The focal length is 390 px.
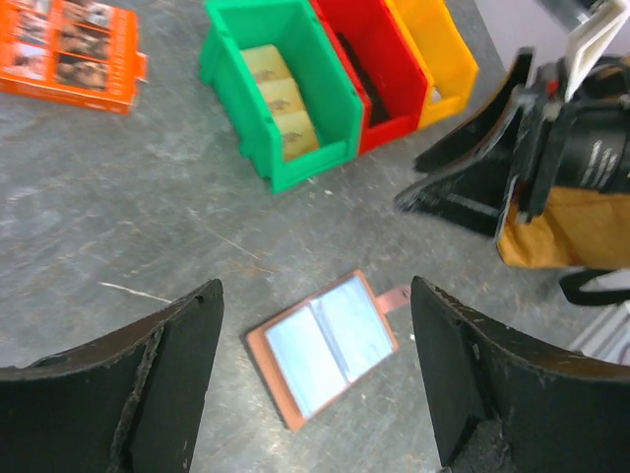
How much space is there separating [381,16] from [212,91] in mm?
237

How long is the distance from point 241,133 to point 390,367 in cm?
31.0

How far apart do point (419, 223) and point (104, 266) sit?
0.38 meters

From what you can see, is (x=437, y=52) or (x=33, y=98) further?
(x=437, y=52)

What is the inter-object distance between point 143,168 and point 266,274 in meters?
0.16

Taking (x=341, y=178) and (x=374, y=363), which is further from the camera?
(x=341, y=178)

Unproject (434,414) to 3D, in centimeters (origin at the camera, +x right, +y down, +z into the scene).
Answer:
(3.5, 5.4, 11.7)

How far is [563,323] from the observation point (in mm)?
629

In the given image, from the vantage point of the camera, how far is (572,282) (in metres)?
0.61

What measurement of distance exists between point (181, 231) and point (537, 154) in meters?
0.30

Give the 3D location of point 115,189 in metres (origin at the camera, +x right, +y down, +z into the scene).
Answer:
(-0.187, -0.044, 0.349)

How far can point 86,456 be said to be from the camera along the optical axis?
0.212 feet

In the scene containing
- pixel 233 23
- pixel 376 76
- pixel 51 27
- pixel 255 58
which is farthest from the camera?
pixel 376 76

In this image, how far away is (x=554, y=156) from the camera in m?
0.23

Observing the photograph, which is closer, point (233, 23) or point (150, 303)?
point (150, 303)

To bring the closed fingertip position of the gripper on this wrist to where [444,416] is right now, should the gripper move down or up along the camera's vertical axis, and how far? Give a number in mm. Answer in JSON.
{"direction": "down", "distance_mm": 31}

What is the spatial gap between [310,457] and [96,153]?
35.2cm

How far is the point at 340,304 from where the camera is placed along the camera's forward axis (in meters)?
0.42

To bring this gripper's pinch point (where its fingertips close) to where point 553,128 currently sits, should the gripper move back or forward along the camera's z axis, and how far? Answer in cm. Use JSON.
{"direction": "forward", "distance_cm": 7.4}

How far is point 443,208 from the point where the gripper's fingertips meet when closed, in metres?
0.17

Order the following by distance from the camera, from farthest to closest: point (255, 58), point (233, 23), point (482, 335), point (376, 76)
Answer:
point (376, 76) > point (255, 58) > point (233, 23) > point (482, 335)

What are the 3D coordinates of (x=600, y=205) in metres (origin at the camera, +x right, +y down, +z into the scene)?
(0.342, -0.039, 0.466)

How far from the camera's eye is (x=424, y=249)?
517 millimetres

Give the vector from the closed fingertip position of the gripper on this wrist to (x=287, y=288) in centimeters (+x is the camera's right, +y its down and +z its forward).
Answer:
(-3.3, 3.4, 25.9)

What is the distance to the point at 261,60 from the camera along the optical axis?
1.445 ft

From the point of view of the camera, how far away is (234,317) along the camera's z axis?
1.225ft

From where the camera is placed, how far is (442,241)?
0.54 metres
